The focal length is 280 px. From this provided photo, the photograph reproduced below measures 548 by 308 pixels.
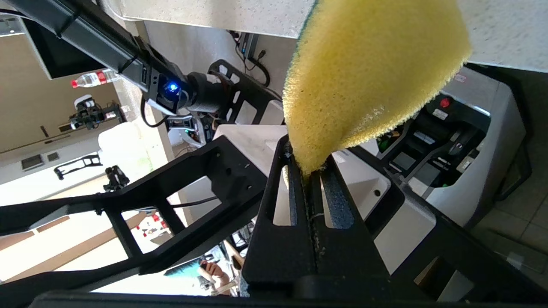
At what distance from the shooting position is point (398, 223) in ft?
1.37

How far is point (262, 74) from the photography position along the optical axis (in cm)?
188.0

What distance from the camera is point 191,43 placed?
2468 millimetres

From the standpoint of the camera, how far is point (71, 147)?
9.525 feet

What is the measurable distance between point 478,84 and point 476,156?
0.27 m

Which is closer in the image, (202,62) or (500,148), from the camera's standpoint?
(500,148)

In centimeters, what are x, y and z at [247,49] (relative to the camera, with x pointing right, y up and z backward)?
(-18.4, 70.4, -184.0)

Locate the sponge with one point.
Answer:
(372, 72)

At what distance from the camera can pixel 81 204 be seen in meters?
0.23

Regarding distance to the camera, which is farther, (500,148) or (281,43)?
(281,43)

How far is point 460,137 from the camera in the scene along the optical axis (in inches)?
37.14

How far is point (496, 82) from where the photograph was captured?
2.485 feet

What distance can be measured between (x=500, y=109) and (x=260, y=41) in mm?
1382

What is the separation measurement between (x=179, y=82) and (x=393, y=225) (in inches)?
18.01

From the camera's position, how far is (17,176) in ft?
8.35

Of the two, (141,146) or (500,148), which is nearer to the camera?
(500,148)

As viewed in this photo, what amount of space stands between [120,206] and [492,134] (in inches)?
38.44

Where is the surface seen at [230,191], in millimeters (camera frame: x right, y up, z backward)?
(-46, -38, -288)
